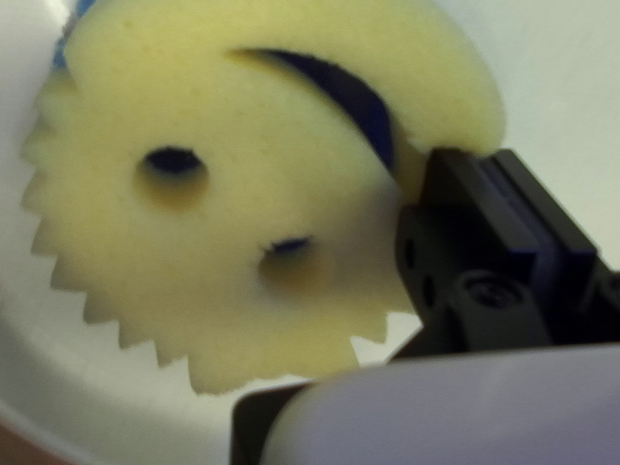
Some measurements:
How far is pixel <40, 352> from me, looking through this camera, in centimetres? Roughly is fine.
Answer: Around 21 centimetres.
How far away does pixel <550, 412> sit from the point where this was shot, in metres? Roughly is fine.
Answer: Around 0.08 metres.
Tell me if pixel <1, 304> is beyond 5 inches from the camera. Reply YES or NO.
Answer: YES.
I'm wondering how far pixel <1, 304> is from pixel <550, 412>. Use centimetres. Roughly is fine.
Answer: Around 16 centimetres.
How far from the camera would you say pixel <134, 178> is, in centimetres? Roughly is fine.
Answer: Around 16 centimetres.
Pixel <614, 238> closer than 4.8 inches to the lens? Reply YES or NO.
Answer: NO.
